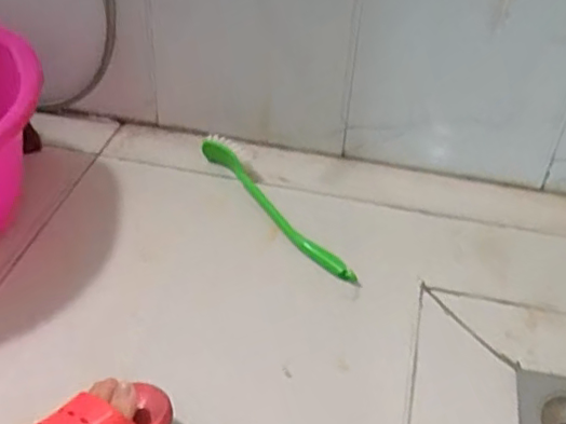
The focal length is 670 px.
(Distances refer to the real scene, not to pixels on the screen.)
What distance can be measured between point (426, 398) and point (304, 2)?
2.082 feet

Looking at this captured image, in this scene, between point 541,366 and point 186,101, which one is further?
point 186,101

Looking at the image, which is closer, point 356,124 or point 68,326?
point 68,326

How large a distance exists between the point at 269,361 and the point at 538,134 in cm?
53.6

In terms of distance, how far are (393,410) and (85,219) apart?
1.583 ft

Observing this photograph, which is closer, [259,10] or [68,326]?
[68,326]

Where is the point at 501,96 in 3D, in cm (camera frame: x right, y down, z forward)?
(31.6, -16.7, 97.6)

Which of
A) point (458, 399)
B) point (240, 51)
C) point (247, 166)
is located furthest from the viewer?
point (240, 51)

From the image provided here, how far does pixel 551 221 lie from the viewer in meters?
0.96

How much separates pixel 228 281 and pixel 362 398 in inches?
7.85

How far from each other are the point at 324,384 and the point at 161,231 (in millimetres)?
289

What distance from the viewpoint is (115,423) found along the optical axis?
2.001 ft

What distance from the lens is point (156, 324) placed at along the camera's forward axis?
2.459ft

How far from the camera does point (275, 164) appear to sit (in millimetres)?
1023

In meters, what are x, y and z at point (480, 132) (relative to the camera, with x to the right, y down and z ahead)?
(0.293, -0.119, 1.004)

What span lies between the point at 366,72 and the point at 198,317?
466mm

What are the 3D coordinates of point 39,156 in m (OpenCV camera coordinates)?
(-0.376, -0.085, 1.033)

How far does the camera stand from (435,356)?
2.562 feet

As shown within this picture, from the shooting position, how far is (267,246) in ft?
2.66

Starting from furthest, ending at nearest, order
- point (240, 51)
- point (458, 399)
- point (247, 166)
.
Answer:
1. point (240, 51)
2. point (247, 166)
3. point (458, 399)

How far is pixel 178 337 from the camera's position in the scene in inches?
29.00

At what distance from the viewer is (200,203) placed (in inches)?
34.59

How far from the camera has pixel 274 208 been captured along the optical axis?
38.16 inches
